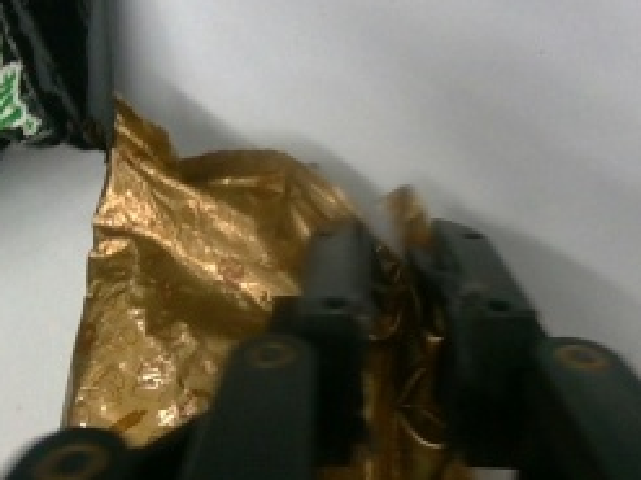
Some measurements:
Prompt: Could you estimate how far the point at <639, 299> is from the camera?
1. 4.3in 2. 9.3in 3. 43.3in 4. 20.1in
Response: 1

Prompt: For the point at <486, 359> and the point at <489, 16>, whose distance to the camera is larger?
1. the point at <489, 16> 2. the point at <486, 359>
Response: 1

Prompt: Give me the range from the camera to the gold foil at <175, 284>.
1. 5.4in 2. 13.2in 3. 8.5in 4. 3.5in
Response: 4

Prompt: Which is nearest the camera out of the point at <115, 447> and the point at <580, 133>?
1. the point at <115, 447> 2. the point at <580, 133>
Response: 1

